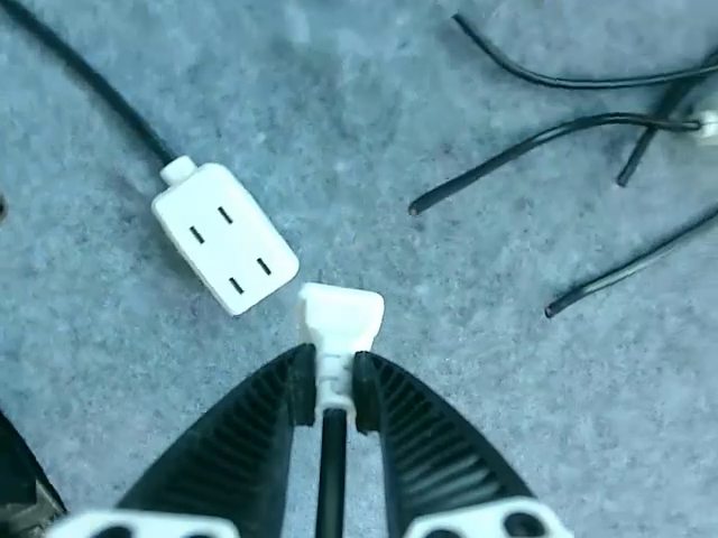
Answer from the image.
Please compare the spot at pixel (185, 70) and the spot at pixel (378, 512) and say which is nearer to the camera.
Answer: the spot at pixel (185, 70)
what depth is the spot at pixel (111, 376) at
Roughly is fine. Write numbers in words.
Answer: twenty centimetres
Which of the spot at pixel (47, 209) and the spot at pixel (651, 383) is at the greater distance from the camera?
Answer: the spot at pixel (651, 383)
What's the spatial distance between the spot at pixel (47, 209) and the spot at pixel (185, 70)? Roughly is fine. Write numbers in words.
Answer: seven centimetres
Estimate how far from the lens the spot at pixel (568, 119) is. Roughly is fine. Write numbers in words.
Answer: nineteen centimetres
How long would a straight line from the spot at pixel (378, 512) to the spot at pixel (651, 383) be? Roughly is fine. Write numbers in words.
Answer: thirteen centimetres
